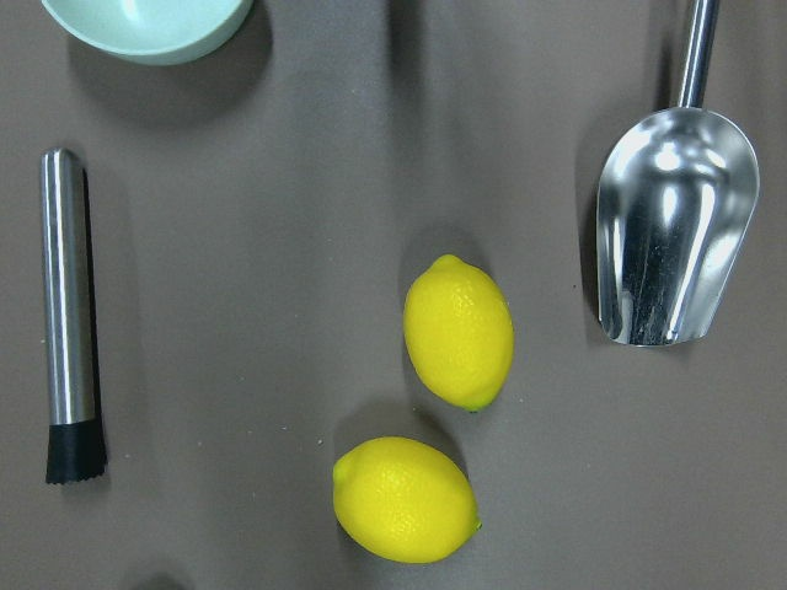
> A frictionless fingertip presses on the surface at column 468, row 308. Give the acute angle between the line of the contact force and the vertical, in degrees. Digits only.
12
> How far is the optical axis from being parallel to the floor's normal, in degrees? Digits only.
3
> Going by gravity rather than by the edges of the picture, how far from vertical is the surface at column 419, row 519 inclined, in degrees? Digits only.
81
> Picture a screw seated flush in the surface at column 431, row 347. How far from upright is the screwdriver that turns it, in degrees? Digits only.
35
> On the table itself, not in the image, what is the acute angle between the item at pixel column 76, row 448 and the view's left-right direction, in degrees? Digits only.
86
